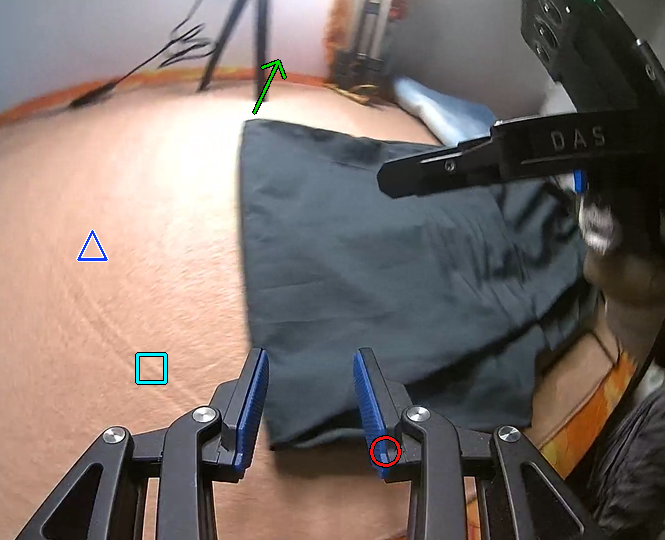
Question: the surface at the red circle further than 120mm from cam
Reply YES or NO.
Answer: NO

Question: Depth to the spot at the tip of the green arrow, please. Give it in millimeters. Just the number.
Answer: 372

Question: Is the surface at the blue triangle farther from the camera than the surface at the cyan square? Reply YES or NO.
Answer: YES

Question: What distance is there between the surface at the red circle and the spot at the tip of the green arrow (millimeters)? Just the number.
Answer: 475

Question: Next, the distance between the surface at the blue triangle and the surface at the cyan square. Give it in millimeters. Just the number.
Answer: 82

